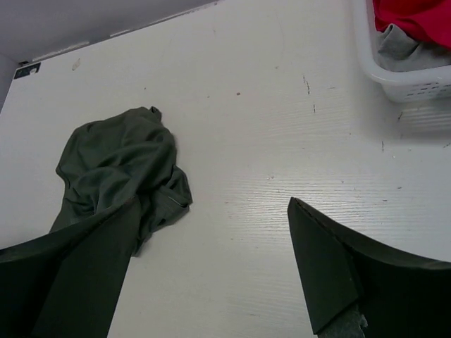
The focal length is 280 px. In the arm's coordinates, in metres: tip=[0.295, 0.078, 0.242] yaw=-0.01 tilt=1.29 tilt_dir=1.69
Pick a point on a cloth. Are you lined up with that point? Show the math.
Cloth: at (399, 53)
Spot straight below the gripper: (293, 249)
Error right in the picture: about 0.154 m
Error up in the picture: about 0.223 m
Picture right, in the arm's axes = (cos(yaw), sin(yaw)) = (cos(-0.01), sin(-0.01)) = (1.000, -0.010)
Picture up, in the arm's axes = (-sin(yaw), cos(yaw)) = (0.010, 1.000)
Move = error right * picture right + error up * picture up = 0.154 * (1.000, -0.010) + 0.223 * (0.010, 1.000) = (0.156, 0.221) m
Goal = tip + move = (0.295, 0.078) + (0.156, 0.221) = (0.451, 0.299) m
Distance to move = sqrt(0.156^2 + 0.221^2) = 0.271 m
Lined up (within 0.02 m)? 0.271 >= 0.02, so no
